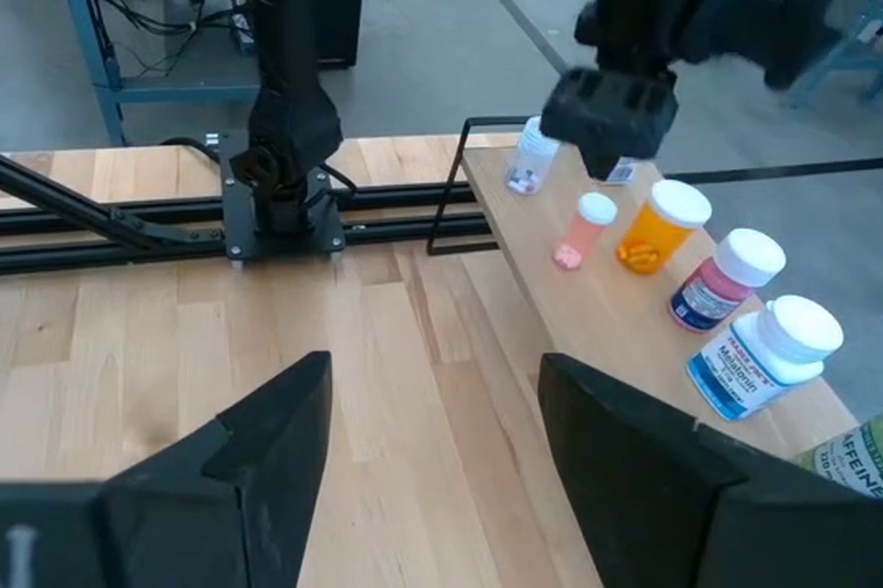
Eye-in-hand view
<question>quick depth q: does the green-capped bottle at (862, 459) need to go farther from the cam or closer to the cam to get to the small white bottle at (532, 177)?</question>
<answer>Farther.</answer>
<question>Which way, up or down in the image, would the white cap at (749, 258) have to slide to end up at the green-capped bottle at (862, 459)?</question>
<answer>Down.</answer>
<question>which direction does the green-capped bottle at (862, 459) need to be dragged to reach the small white bottle at (532, 177), right or left?</question>
<answer>Left.</answer>
<question>Which direction, right or left, gets the white cap at (749, 258) over to the small white bottle at (532, 177)?</question>
<answer>Left.</answer>
<question>Given the green-capped bottle at (862, 459), is the small white bottle at (532, 177) down or up from it in the picture?</question>
<answer>Up.</answer>
<question>Would the white cap at (749, 258) turn out too wide for fingers spreading to 60 mm?</question>
<answer>No.</answer>
